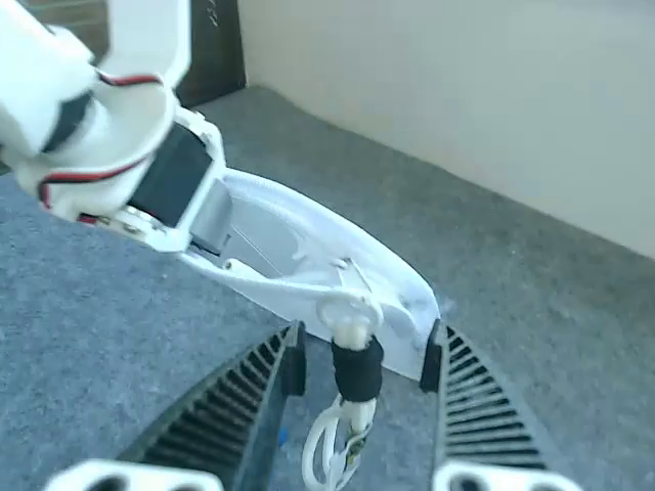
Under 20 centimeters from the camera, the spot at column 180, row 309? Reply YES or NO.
NO
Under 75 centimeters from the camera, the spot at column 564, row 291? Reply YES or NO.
YES
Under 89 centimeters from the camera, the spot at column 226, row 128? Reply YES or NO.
YES
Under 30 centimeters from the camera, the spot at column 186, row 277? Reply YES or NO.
NO
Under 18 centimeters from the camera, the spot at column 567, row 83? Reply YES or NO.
NO
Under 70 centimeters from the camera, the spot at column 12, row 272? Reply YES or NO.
YES
